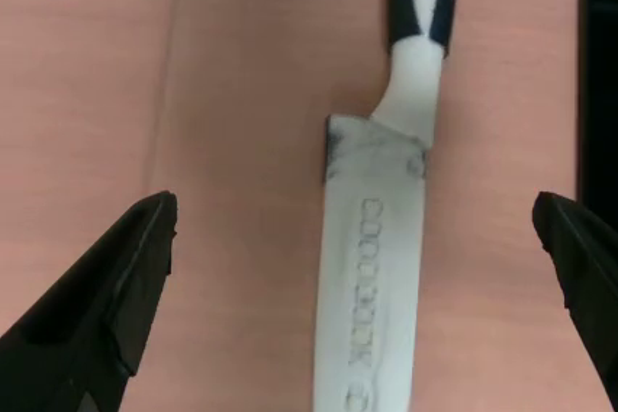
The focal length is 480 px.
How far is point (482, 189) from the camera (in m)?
0.236
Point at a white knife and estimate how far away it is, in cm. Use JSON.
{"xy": [377, 144], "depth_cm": 22.1}
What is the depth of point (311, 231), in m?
0.228
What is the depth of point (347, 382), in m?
0.211
